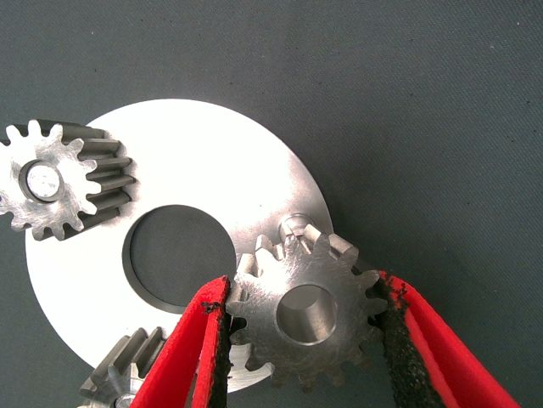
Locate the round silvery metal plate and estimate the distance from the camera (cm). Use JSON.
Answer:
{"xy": [195, 161], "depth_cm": 13.5}

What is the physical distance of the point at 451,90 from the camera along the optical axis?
0.14 m

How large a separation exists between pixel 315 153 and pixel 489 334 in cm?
12.4

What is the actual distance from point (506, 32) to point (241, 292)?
0.15 m

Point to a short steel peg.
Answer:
(293, 224)

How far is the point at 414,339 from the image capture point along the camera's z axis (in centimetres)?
7.2

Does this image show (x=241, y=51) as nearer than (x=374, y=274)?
No

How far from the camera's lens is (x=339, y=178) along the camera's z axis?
5.63 inches

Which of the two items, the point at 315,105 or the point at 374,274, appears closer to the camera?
the point at 374,274

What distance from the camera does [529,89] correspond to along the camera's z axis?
5.48 inches

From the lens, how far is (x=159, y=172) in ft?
0.45

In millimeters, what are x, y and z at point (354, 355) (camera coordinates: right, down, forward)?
(20, 39, 82)

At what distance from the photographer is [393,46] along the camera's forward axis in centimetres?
13.6

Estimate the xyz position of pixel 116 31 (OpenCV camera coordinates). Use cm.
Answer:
(-6.7, -7.0, 13.5)

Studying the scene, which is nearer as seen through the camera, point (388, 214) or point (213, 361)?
point (213, 361)

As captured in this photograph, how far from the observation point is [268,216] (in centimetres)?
13.9

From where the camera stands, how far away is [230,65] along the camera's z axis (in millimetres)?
136

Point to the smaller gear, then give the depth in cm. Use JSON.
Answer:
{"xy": [306, 315], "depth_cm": 9.0}

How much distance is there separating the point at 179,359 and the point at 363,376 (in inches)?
4.87

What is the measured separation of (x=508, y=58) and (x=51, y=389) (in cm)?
26.2
